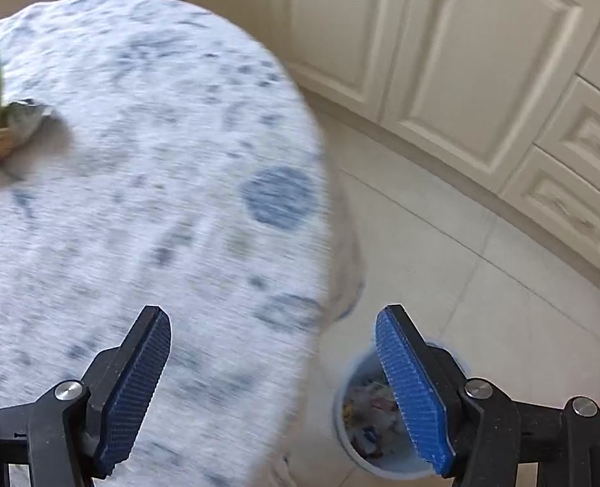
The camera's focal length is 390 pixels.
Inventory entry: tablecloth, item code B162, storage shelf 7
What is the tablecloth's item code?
B162
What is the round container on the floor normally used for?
It is normally used for holding trash.
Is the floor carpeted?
No, it's tiled.
Determine whether the blue trash bin at <373, 434> or the spot at pixel <300, 162> is closer to the camera.
The spot at pixel <300, 162> is closer.
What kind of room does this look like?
It looks like a kitchen with pale panelled cabinets and a cloth-covered table.
